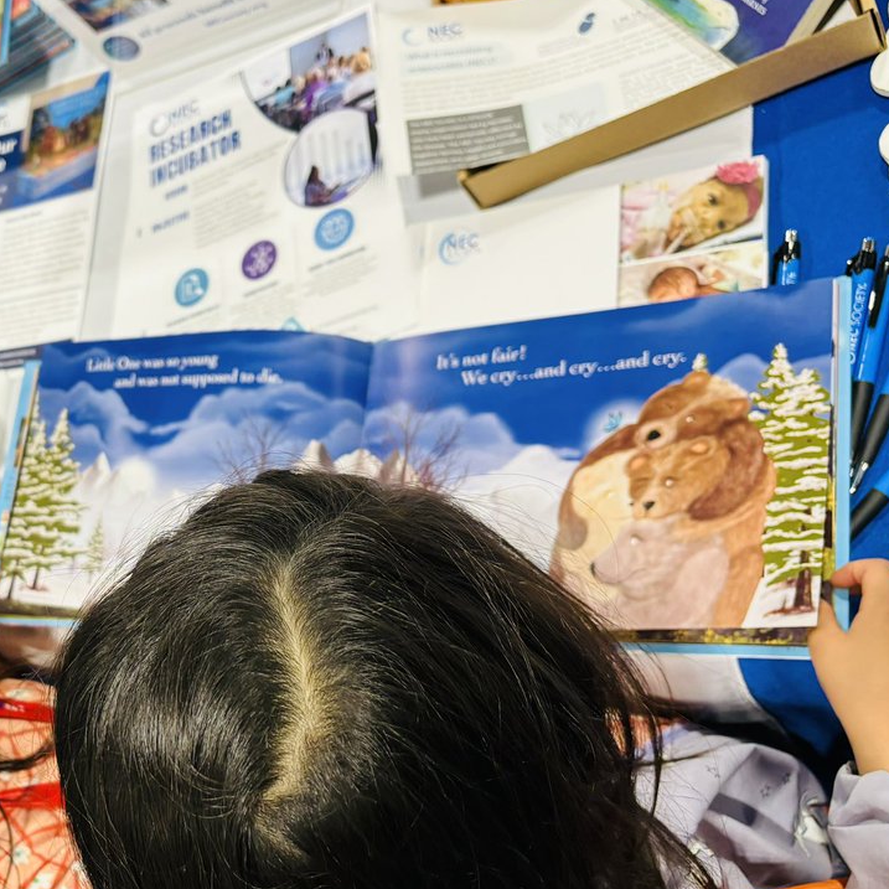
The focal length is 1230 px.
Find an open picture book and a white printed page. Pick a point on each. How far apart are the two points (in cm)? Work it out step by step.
Open picture book: pixel (475, 424), depth ≈ 73.8 cm
White printed page: pixel (525, 71), depth ≈ 76.3 cm
Difference in the image plane ≈ 22.3 cm
Depth difference = 76.3 − 73.8 = 2.5 cm
Total distance = √(difference in the image plane² + depth difference²) = √(22.3² + 2.5²) = 22.4 cm
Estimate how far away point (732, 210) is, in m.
0.73
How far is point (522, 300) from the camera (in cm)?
77.1
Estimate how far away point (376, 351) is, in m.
0.79
